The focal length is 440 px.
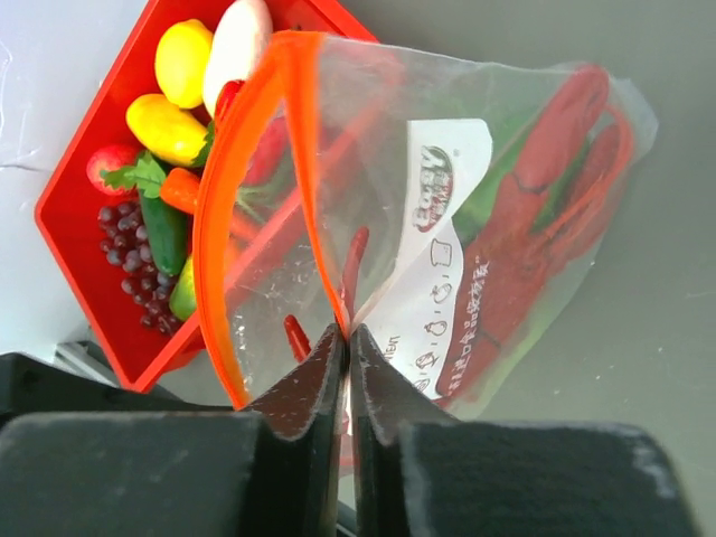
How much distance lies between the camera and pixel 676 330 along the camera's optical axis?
0.313 m

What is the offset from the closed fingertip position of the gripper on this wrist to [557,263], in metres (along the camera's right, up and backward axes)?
(0.160, 0.027, -0.193)

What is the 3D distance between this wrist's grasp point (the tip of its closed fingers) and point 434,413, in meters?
0.071

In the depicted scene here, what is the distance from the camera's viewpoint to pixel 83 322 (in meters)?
0.698

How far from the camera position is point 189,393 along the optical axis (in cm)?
54.2

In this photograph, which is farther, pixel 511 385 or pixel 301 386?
pixel 511 385

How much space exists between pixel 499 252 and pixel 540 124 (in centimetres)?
9.8

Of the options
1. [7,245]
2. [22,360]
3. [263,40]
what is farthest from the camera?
[7,245]

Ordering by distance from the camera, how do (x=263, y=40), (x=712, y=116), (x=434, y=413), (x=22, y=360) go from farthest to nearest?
(x=263, y=40)
(x=712, y=116)
(x=22, y=360)
(x=434, y=413)

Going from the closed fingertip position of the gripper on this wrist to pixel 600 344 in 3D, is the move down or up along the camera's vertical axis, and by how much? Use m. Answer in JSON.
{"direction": "down", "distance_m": 0.035}

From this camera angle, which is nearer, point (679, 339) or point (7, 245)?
point (679, 339)

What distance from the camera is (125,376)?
47.7cm

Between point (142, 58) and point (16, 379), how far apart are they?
0.445 m

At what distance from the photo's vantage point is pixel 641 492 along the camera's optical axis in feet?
0.102

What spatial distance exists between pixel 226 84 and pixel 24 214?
378 mm

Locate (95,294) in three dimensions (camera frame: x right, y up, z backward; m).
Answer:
(-0.312, -0.027, -0.517)

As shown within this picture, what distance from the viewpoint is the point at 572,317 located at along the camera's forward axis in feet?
1.132

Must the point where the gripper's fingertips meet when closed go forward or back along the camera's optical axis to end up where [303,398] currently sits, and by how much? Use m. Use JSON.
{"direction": "back", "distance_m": 0.062}

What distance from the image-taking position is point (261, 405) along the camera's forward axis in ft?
0.270

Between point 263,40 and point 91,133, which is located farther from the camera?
point 91,133

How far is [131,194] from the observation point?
20.89 inches

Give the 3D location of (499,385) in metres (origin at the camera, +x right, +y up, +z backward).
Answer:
(0.120, -0.096, -0.371)

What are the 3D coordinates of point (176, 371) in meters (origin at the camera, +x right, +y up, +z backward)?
(-0.230, -0.126, -0.552)

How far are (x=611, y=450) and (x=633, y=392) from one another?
357 mm

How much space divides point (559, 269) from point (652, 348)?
0.284 feet

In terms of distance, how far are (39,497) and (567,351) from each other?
37.2cm

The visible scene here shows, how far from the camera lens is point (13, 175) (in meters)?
0.557
